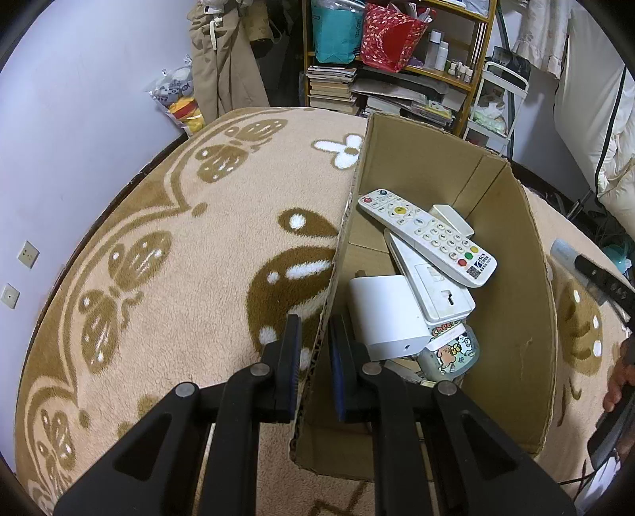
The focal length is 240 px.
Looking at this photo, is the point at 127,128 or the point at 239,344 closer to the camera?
the point at 239,344

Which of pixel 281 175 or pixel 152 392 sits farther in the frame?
pixel 281 175

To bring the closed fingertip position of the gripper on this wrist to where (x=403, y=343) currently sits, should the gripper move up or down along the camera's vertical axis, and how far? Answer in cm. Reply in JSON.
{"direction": "down", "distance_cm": 2.4}

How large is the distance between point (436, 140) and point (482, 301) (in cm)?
15.1

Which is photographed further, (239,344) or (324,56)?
(324,56)

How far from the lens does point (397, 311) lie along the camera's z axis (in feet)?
0.55

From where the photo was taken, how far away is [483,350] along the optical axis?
15.6cm

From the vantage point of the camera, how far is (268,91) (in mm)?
916

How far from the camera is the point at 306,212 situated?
258mm

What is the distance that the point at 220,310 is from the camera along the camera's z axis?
20.4 centimetres

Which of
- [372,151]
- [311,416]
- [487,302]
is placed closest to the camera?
[311,416]

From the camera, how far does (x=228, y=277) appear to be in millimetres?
220

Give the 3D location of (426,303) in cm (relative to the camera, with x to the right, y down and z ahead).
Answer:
(8.5, 3.3, 17.0)

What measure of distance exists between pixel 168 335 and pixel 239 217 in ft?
0.48

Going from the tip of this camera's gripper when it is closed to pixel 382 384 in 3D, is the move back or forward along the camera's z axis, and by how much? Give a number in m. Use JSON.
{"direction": "back", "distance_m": 0.062}

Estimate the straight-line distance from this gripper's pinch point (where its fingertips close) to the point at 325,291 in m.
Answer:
0.08

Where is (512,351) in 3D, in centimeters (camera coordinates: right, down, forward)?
(13.9, 6.5, 12.1)

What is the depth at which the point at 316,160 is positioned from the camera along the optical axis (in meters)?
0.31

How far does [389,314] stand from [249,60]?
1.03 m

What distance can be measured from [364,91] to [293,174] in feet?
2.63

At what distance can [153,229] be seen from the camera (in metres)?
0.26

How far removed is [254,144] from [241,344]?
299 mm

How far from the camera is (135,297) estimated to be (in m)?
0.21

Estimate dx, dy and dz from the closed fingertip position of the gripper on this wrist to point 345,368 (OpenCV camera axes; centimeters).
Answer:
(1.1, 0.3, -5.2)

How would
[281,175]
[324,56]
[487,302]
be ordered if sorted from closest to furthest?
[487,302] → [281,175] → [324,56]

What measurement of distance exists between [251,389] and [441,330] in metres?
0.16

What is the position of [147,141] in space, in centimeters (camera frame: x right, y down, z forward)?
(-75.7, -53.9, 82.9)
